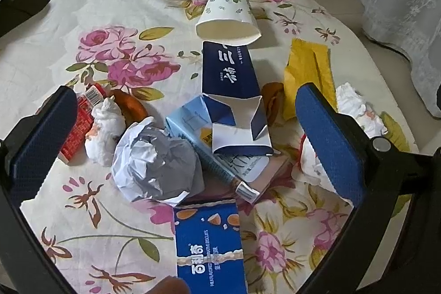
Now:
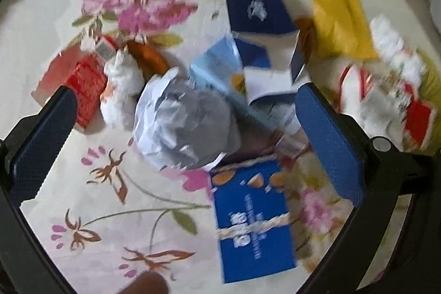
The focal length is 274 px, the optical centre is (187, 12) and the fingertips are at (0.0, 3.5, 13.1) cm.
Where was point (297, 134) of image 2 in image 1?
[254, 182]
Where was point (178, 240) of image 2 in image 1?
[142, 264]
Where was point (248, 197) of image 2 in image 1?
[207, 232]
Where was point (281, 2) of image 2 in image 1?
[252, 68]
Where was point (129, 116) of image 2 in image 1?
[109, 154]
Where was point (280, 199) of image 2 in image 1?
[236, 236]
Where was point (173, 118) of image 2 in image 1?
[145, 155]
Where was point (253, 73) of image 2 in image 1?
[219, 128]
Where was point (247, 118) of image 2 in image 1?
[210, 165]
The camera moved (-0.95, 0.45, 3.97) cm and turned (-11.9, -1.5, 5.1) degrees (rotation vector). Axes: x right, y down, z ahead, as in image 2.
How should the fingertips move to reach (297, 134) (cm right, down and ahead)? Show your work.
Same point in image 1: (254, 182)
Lens distortion: significant, but it mostly cancels in the depth
With the camera's turn undone = (254, 182) rotated by (11.9, 1.5, -5.1) degrees = (266, 106)
Disparity in x = 266 − 297 = -31 px
Pixels from centre = 266 − 187 = 79 px
Depth = (focal length × move right − pixels from centre × move ahead) ÷ disparity = (274 × (-0.95) − 79 × 3.97) ÷ (-31) = (-260.3 − 313.63) ÷ (-31) = -573.93 ÷ (-31) = 18.5 cm
Right of the camera ≈ 8.5 cm
Down from the camera ≈ 9.5 cm
Offset = (right, down, depth) − fingertips = (8.5, 9.5, 18.5) − (0.0, 3.5, 13.1) = (8.5, 6.0, 5.4) cm
Between the fingers? no
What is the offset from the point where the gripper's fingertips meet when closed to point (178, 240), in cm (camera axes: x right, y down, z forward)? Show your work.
Same point in image 1: (142, 264)
Lens distortion: too large to triangulate
Depth ≈ 15.7 cm
Right of the camera ≈ -0.7 cm
Down from the camera ≈ 17.6 cm
Offset = (right, down, depth) − fingertips = (-0.7, 17.6, 15.7) − (0.0, 3.5, 13.1) = (-0.7, 14.1, 2.6) cm
Between the fingers? no
